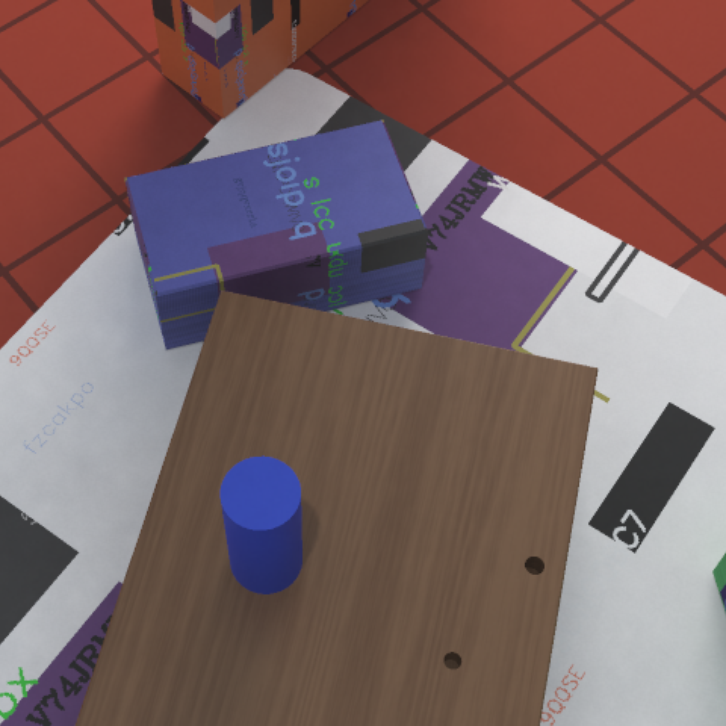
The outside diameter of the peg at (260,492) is 2 cm.
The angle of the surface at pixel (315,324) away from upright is 90 deg.
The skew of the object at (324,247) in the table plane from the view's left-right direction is 17 deg.
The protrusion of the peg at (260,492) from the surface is 4 cm.
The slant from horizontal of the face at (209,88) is 90 deg.
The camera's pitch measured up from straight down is 30 deg.
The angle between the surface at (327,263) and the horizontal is 89 deg.
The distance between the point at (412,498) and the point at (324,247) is 9 cm.
